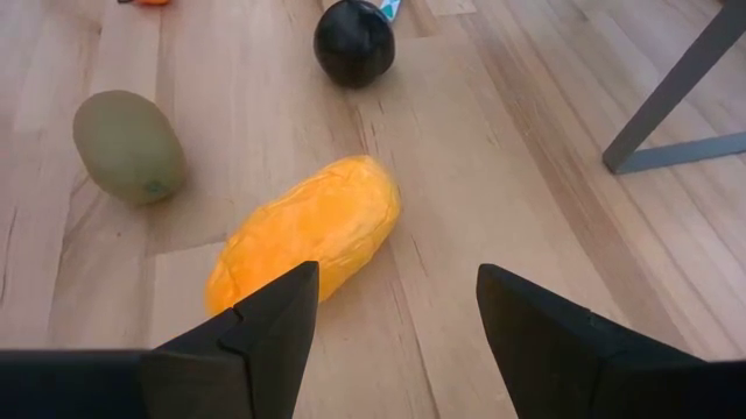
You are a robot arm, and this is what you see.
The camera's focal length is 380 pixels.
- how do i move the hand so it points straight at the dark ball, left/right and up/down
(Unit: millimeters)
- Left: 23 millimetres, up: 74 millimetres.
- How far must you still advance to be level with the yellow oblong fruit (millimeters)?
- 62 millimetres.
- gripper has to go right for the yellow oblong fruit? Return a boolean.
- False
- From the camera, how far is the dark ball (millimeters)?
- 250 millimetres.
